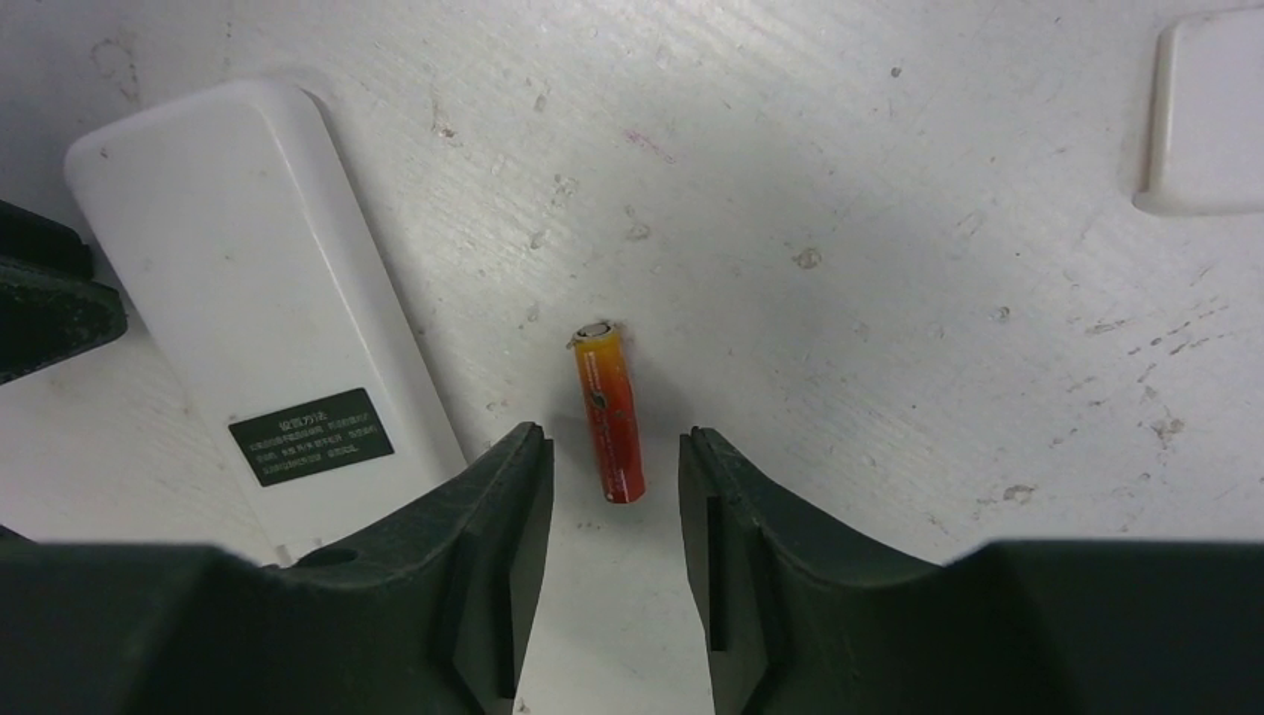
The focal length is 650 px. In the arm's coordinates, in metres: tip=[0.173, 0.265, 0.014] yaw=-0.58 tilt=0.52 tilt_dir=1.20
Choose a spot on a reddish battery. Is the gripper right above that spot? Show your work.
Reddish battery: pixel (598, 346)
Spot straight below the gripper: (614, 433)
Error right in the image ≈ -0.003 m
Error up in the image ≈ 0.022 m
Image right, in the arm's axes = (cos(yaw), sin(yaw)) = (cos(-0.58), sin(-0.58)) = (0.836, -0.548)
Image up, in the arm's axes = (-sin(yaw), cos(yaw)) = (0.548, 0.836)
Move = error right × image right + error up × image up = -0.003 × (0.836, -0.548) + 0.022 × (0.548, 0.836) = (0.010, 0.020) m
Goal = tip + move = (0.173, 0.265) + (0.010, 0.020) = (0.183, 0.285) m
Distance to move = √(0.010² + 0.020²) = 0.022 m
Lined up (within 0.02 m)? 0.022 ≥ 0.02, so no
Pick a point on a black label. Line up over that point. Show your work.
Black label: pixel (322, 435)
Spot straight below the gripper: (614, 433)
Error right in the image ≈ -0.065 m
Error up in the image ≈ 0.002 m
Image right, in the arm's axes = (cos(yaw), sin(yaw)) = (cos(-0.58), sin(-0.58)) = (0.836, -0.548)
Image up, in the arm's axes = (-sin(yaw), cos(yaw)) = (0.548, 0.836)
Move = error right × image right + error up × image up = -0.065 × (0.836, -0.548) + 0.002 × (0.548, 0.836) = (-0.053, 0.037) m
Goal = tip + move = (0.173, 0.265) + (-0.053, 0.037) = (0.120, 0.302) m
Distance to move = √((-0.053)² + 0.037²) = 0.065 m
Lined up already (within 0.02 m)? 0.065 ≥ 0.02, so no
